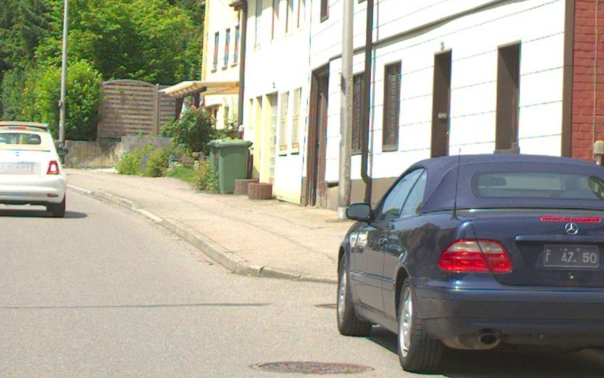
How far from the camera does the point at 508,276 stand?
13.9m

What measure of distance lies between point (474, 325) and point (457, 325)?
21cm

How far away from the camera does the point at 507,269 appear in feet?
45.9

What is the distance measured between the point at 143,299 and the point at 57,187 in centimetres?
1684

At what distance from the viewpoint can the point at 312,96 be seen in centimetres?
4347

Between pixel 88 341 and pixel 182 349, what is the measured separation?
30.6 inches

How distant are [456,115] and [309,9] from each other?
14.3 meters

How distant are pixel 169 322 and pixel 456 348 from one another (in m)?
3.99

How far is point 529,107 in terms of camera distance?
1074 inches

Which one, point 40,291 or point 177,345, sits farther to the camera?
point 40,291

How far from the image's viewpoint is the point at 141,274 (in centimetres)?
2369

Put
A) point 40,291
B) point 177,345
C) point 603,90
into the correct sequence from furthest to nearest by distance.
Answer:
point 603,90, point 40,291, point 177,345

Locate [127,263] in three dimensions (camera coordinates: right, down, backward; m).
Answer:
(-1.88, 0.80, -25.26)

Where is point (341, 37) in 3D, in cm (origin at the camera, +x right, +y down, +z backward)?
(67, -258, -4031)

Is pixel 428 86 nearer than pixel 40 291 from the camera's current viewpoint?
No

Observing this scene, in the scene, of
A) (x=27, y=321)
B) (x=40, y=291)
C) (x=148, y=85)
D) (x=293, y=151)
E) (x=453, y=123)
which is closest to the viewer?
(x=27, y=321)

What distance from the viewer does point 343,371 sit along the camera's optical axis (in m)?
14.8

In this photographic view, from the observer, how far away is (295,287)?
22300 millimetres

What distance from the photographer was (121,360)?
1510cm

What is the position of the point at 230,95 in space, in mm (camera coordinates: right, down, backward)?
(-2213, -2858, -72223)

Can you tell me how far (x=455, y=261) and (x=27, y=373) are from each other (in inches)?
105

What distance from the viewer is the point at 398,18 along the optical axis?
1363 inches

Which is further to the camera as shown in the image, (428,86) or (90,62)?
(90,62)
